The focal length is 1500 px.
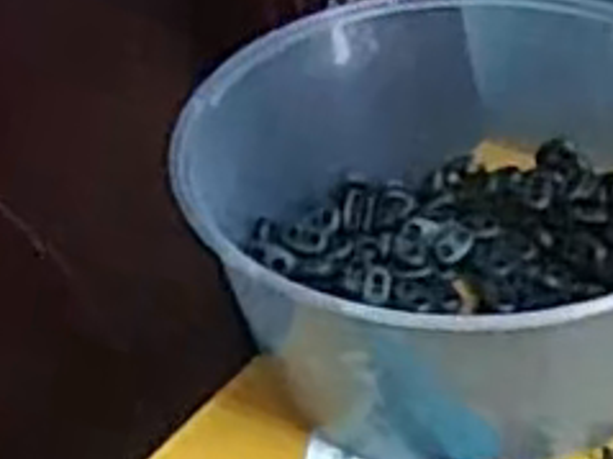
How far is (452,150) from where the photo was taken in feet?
2.414

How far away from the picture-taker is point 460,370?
562 millimetres

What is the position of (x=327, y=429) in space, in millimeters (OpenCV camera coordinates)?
(8, 80, 601)

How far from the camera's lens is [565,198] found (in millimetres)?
669

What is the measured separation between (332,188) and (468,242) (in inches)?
2.59

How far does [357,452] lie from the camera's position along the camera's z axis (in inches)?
23.21

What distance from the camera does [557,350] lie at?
0.566 meters

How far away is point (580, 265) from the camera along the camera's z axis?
2.096ft

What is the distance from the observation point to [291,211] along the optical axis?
65.9 centimetres

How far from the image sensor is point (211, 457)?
1.938ft

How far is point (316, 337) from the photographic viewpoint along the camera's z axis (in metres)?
0.578

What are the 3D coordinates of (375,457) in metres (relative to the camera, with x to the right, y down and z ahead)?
(0.027, 0.089, 0.583)

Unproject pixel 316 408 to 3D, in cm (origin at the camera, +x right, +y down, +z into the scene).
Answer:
(0.4, 7.3, 60.7)
